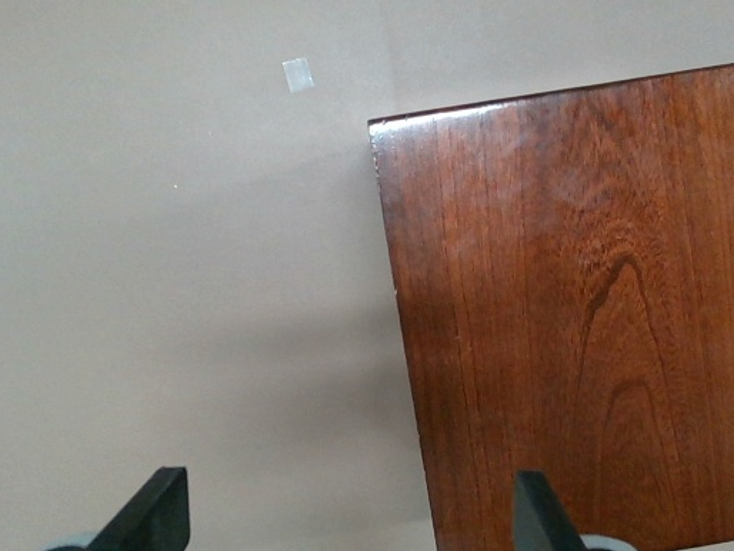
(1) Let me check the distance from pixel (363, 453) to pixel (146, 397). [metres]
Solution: 0.241 m
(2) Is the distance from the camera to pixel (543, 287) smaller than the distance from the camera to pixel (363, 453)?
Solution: Yes
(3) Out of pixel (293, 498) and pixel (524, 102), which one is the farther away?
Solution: Pixel (293, 498)
